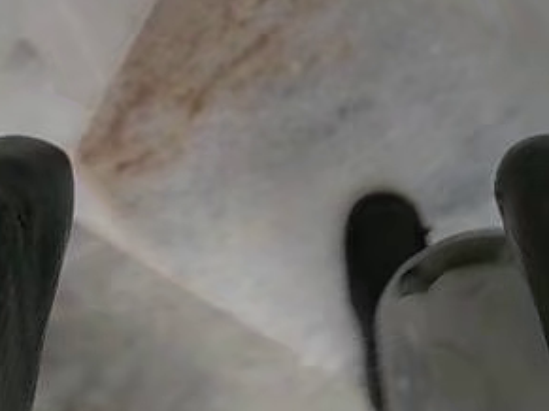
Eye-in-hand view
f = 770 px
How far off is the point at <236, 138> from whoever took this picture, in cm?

Relative to the camera, the point at <236, 138> sits at a depth of 62.0 cm.

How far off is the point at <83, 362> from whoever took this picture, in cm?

Relative to the camera, the point at <83, 362> sits at a depth of 65.3 cm.

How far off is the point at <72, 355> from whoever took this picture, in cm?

Relative to the camera, the point at <72, 355> sits at a depth of 65.2 cm.

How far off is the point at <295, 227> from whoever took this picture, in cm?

Relative to the camera, the point at <295, 227> sits at a depth of 62.9 cm.

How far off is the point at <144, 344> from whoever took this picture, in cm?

Relative to the camera, the point at <144, 344> sits at a depth of 64.9 cm.

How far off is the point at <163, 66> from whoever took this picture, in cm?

Relative to the camera, the point at <163, 66> sits at a depth of 61.3 cm.

